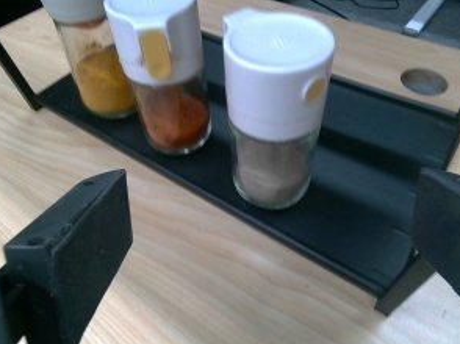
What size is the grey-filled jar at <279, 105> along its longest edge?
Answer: Around 0.134 meters long.
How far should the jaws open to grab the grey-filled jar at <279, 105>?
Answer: Approximately 0.056 meters.
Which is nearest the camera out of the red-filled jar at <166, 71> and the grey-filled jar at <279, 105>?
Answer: The grey-filled jar is the nearer one.
